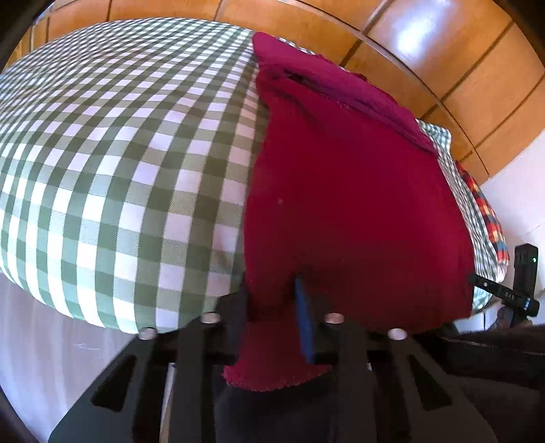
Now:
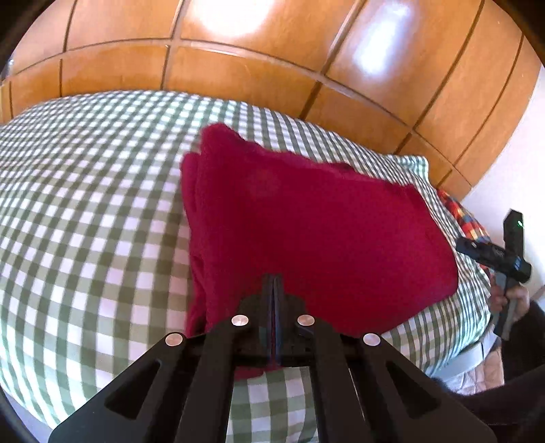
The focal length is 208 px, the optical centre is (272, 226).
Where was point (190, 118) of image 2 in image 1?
[246, 41]
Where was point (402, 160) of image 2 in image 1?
[427, 127]
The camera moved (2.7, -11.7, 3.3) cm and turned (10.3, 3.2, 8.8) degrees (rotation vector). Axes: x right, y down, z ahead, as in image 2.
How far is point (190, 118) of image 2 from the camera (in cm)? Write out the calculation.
In image 1: (246, 41)
Lens distortion: too large to triangulate
Depth by eye ≈ 33.2 cm
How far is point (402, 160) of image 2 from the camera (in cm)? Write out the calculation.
In image 1: (427, 127)
Lens distortion: too large to triangulate
Depth by eye ≈ 66.5 cm
